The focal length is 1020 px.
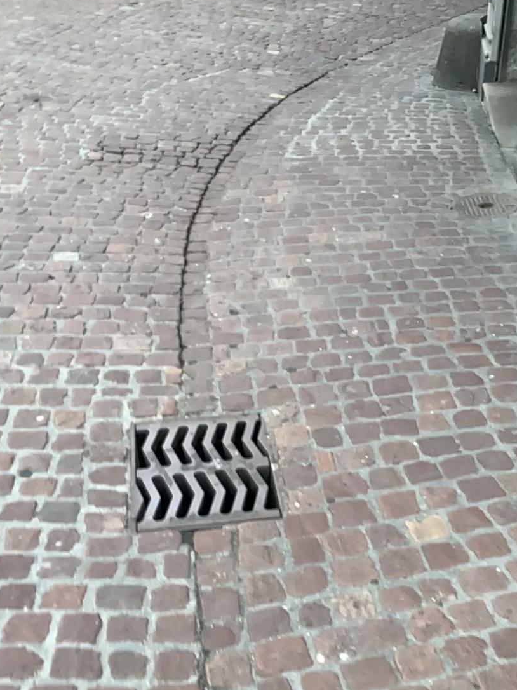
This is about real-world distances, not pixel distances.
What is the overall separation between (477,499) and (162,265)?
1.77 meters

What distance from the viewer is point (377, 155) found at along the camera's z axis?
4.99m

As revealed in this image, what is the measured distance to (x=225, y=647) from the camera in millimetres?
2056

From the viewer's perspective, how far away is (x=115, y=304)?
11.6 ft

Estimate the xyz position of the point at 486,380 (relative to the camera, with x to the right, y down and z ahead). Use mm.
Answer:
(670, 103, 2983)

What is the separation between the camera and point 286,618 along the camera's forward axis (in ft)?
6.97

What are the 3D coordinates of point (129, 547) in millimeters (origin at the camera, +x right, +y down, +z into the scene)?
(-301, 472, 2366)

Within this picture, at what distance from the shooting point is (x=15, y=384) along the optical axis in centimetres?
303

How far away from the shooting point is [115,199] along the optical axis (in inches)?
176

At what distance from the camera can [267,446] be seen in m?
2.76

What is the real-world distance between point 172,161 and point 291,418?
2.40 metres

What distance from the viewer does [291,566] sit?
2.29 m

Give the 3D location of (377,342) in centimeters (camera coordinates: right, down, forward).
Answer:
(38, -1, 324)

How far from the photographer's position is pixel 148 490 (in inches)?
102
